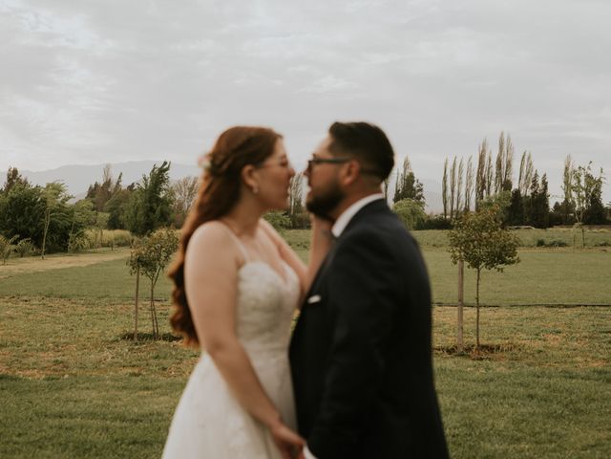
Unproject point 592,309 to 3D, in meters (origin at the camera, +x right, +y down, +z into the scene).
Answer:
(8.28, 2.30, 19.69)

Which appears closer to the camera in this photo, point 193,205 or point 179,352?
point 193,205

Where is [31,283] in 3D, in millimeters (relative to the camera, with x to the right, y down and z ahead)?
(-10876, 2137, 27031)

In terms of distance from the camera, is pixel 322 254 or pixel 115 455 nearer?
pixel 322 254

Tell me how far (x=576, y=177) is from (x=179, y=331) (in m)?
51.9

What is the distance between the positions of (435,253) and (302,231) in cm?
2056

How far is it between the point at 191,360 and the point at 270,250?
31.8ft

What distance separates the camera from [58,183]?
181 feet

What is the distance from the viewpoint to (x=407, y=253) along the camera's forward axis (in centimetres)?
253

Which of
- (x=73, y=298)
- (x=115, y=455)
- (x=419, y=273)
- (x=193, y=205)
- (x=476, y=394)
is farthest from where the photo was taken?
(x=73, y=298)

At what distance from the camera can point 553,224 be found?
7531 centimetres

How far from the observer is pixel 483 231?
13.3 meters

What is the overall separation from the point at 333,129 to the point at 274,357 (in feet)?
3.22

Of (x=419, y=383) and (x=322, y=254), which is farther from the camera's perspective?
(x=322, y=254)

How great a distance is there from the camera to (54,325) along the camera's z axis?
16.6m

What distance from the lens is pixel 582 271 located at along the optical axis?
31531 mm

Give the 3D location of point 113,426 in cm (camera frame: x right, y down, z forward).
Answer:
(-215, 220, 763)

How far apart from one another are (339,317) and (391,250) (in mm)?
316

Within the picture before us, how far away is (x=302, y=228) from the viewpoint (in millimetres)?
76250

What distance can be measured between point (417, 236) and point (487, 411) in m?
51.2

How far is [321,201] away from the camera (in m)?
2.79

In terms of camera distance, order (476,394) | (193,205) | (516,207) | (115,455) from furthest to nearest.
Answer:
(516,207) > (476,394) > (115,455) > (193,205)

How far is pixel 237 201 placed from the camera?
2879 millimetres
